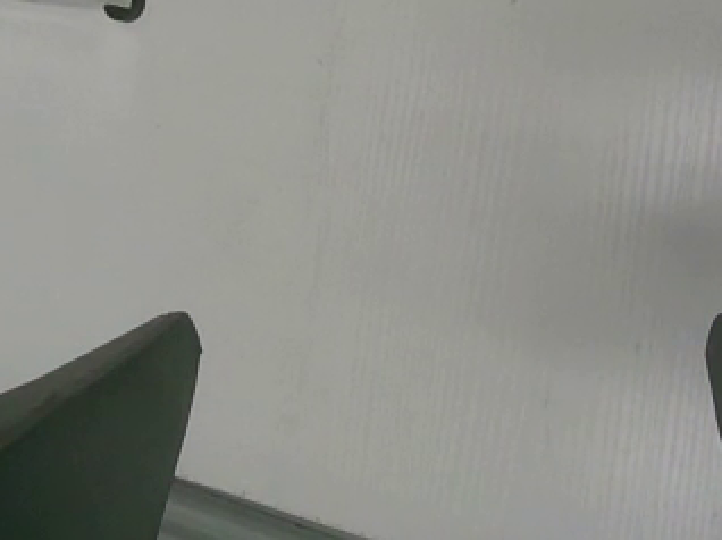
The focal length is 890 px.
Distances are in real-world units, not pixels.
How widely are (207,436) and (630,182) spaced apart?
10.15 inches

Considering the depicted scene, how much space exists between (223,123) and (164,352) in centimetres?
32.7

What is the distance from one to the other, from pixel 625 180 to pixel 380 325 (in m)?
0.135

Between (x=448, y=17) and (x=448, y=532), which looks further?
(x=448, y=532)

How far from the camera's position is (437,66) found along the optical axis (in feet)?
1.291

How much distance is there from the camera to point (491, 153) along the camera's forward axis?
385 mm

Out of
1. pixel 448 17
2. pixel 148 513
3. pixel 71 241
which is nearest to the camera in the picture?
pixel 148 513

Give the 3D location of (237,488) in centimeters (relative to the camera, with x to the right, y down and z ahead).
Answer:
(-6.3, 11.3, 47.3)

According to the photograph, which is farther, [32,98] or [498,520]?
[32,98]

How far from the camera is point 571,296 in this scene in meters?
0.375

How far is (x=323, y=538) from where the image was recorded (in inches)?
17.71

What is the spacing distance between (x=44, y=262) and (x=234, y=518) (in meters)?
0.183

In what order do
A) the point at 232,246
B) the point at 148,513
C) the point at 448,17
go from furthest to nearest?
the point at 232,246, the point at 448,17, the point at 148,513

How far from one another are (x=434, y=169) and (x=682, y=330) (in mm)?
129

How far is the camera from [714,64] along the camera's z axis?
1.100 ft

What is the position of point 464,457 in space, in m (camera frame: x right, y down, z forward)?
(0.048, 0.086, 0.408)

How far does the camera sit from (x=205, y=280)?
1.538ft

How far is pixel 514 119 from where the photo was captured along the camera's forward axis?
0.378 meters

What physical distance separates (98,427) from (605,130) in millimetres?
289

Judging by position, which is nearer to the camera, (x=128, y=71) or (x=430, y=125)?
(x=430, y=125)

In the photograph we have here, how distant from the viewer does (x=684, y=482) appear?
36.0cm

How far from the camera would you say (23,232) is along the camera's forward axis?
0.528m

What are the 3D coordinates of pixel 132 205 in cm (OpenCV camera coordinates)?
(-12.1, -3.5, 48.7)
